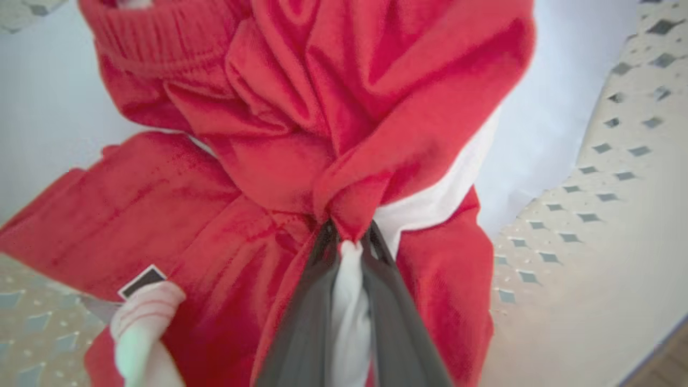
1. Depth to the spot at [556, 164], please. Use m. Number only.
0.236
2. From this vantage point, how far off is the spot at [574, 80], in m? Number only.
0.222
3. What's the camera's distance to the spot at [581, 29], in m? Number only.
0.212
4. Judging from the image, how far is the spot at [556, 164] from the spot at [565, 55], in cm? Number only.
9.3
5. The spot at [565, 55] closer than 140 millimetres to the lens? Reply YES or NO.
NO
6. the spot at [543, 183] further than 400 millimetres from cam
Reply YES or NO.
NO
